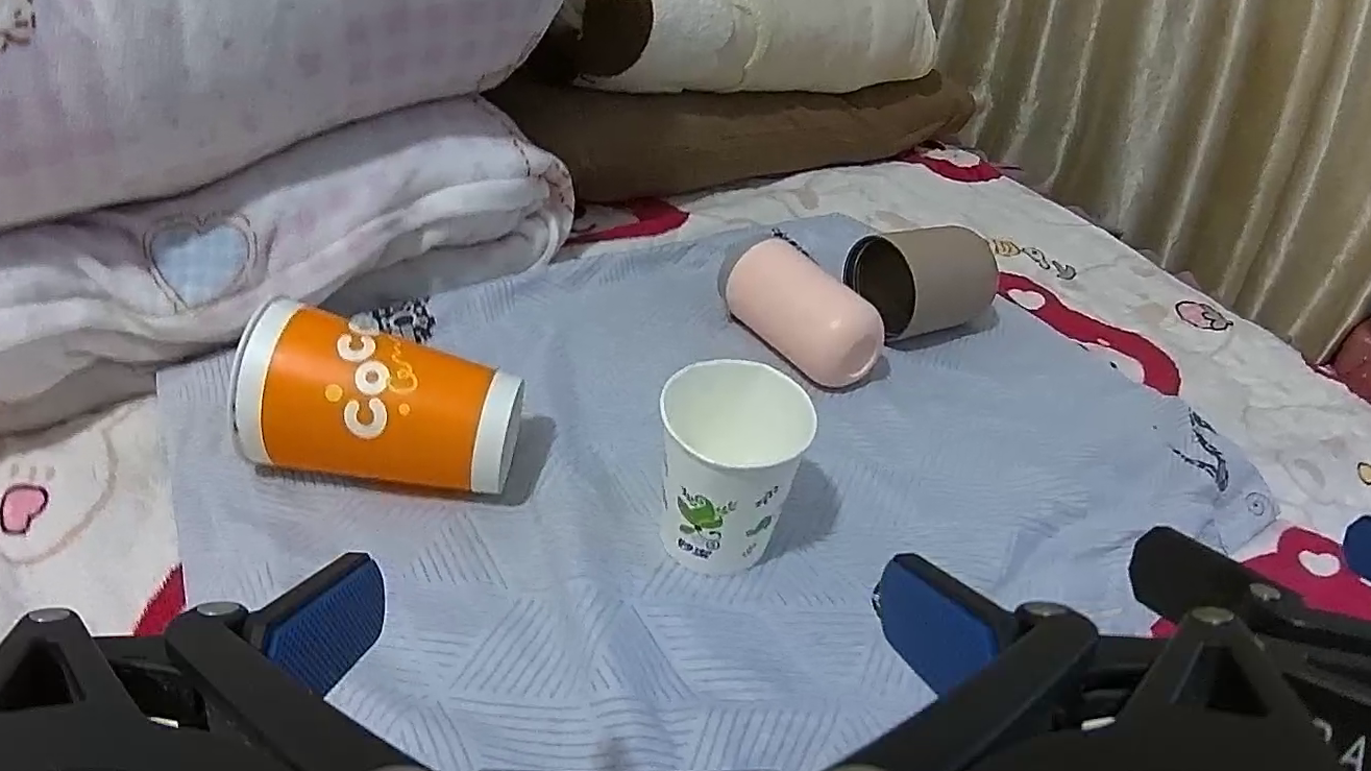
> Could a parallel gripper set to 0.1 m close around the orange cup @ (327,396)? Reply YES or NO.
YES.
> Could a parallel gripper set to 0.08 m close around the small white paper cup @ (738,425)? Reply YES or NO.
YES.
> how far away is the small white paper cup @ (738,425) from the camera in this shot
Approximately 0.354 m.
> For this image, determine the depth of the pale blue cloth.
Approximately 0.319 m.
> From the camera, how far is the orange cup @ (327,396)?
Approximately 0.346 m.
> What would the small white paper cup @ (738,425) measure tip to tip?
Approximately 0.098 m.
